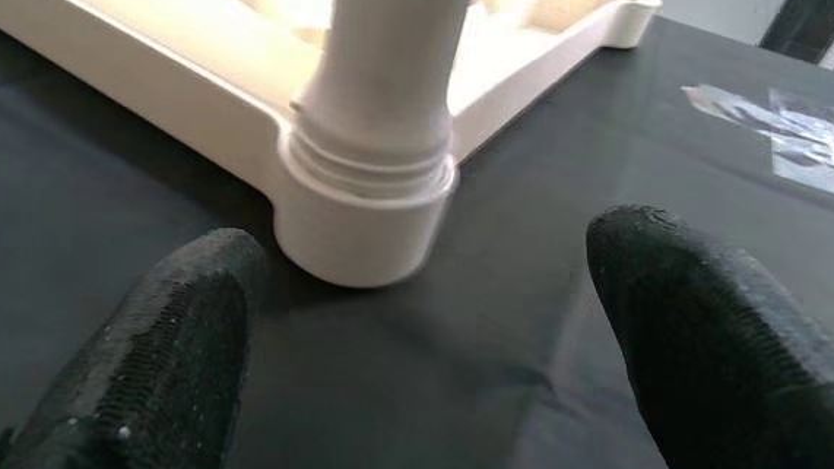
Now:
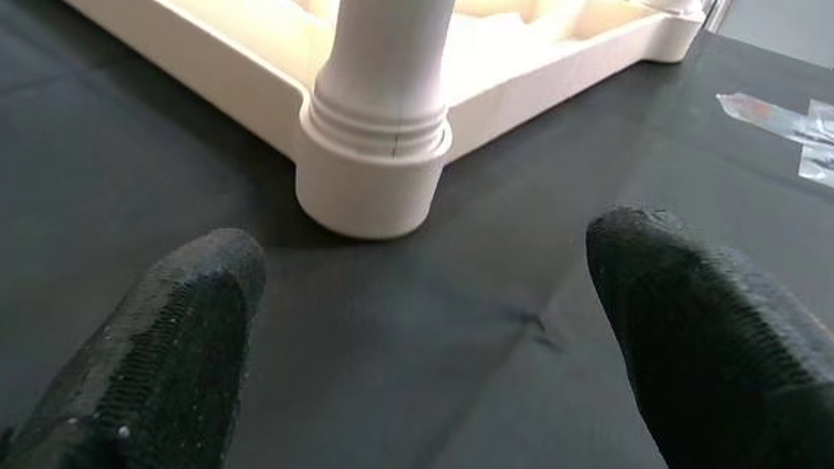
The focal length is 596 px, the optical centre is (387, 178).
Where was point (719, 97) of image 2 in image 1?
[684, 89]
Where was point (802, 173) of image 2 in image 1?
[776, 171]
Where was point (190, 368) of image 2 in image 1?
on the gripper
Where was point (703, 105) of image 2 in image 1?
[671, 100]
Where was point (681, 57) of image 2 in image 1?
[635, 43]
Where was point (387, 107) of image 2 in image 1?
[388, 143]
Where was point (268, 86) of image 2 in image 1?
[231, 111]
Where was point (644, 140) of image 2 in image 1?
[621, 141]
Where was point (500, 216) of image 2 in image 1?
[497, 245]
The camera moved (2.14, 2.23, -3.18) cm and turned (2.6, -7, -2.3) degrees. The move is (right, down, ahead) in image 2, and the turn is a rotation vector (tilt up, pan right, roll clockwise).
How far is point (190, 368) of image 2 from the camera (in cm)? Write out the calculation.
Match in image 1: it moves with the camera, so can't triangulate
Depth by eye ≈ 6.9 cm
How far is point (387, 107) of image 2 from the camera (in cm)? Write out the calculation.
Match in image 1: (388, 143)
Lens distortion: small
With the camera's turn undone = (388, 143) rotated by (-2.6, 7, 2.3) degrees = (462, 171)
Parallax in x = 462 - 387 = 75 px
Pixels from centre = 462 - 387 = 75 px
Depth = (focal length * move right - pixels from centre * move ahead) / parallax = (596 * 2.14 - 75 * (-3.18)) / 75 = (1275.44 - (-238.5)) / 75 = 1513.94 / 75 = 20.2 cm
